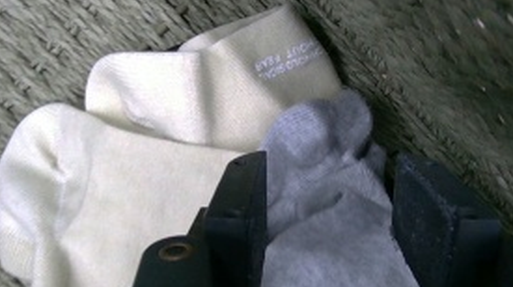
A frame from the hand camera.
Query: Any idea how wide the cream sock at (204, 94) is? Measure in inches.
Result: ~1.6in.
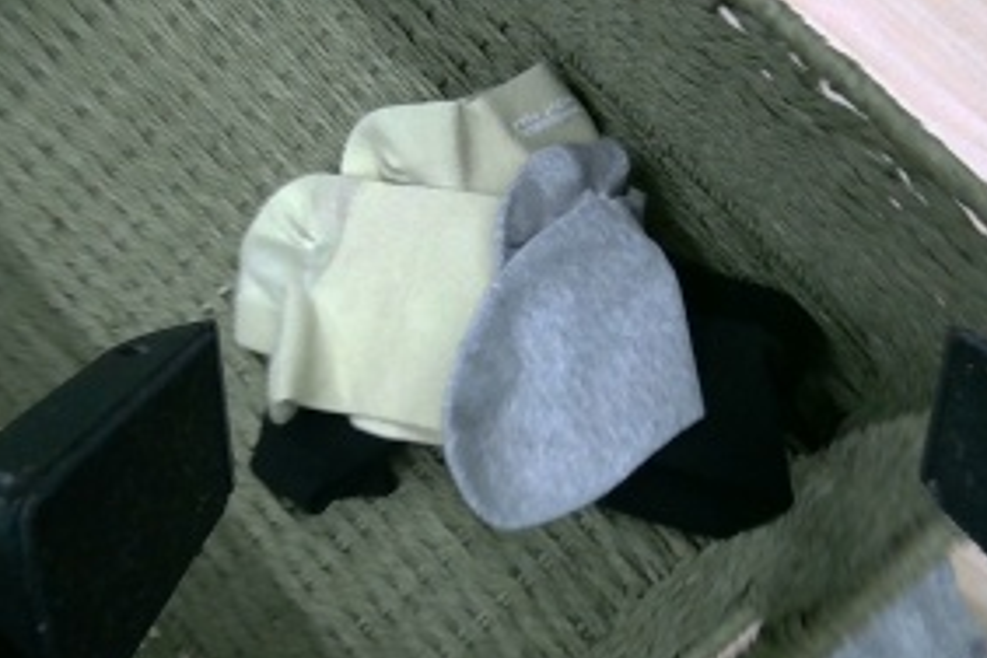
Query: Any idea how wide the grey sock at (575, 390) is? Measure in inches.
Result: ~2.6in.
